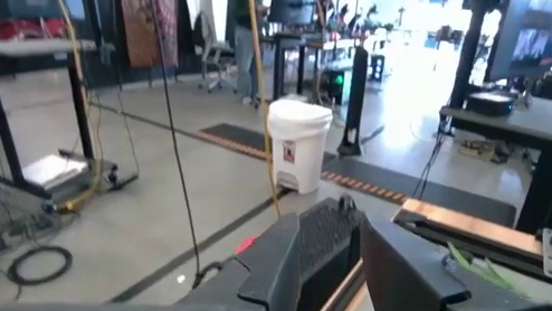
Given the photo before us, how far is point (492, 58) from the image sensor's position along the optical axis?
3.481 feet

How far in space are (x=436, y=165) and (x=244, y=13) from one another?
9.369 ft

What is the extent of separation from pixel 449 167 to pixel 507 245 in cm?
271.4

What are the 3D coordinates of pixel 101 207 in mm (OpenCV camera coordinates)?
(-1182, 355, 2509)

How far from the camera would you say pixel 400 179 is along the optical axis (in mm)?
2919

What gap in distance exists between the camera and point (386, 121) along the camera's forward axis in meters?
4.387

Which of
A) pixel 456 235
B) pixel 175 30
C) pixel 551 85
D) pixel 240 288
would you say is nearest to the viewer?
pixel 240 288

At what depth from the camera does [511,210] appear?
2.500m

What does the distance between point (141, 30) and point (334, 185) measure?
4076mm

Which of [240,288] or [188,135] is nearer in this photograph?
[240,288]

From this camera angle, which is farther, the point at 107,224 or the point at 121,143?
the point at 121,143

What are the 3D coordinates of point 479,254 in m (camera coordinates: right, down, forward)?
(0.408, 0.198, 0.688)

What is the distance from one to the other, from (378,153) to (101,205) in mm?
2376

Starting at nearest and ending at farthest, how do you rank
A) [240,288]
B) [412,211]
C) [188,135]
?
[240,288] < [412,211] < [188,135]

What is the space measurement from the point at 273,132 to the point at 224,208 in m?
0.651

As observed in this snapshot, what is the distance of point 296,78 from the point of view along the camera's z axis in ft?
16.190

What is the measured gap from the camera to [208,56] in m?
5.394

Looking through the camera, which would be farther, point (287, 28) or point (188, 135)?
point (287, 28)

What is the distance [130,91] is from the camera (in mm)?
5430

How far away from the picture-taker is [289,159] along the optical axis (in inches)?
104.81

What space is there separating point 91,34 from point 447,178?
2.866 meters

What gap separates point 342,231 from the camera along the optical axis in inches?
49.44

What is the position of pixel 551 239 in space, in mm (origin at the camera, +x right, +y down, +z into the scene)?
(598, 182, 734)
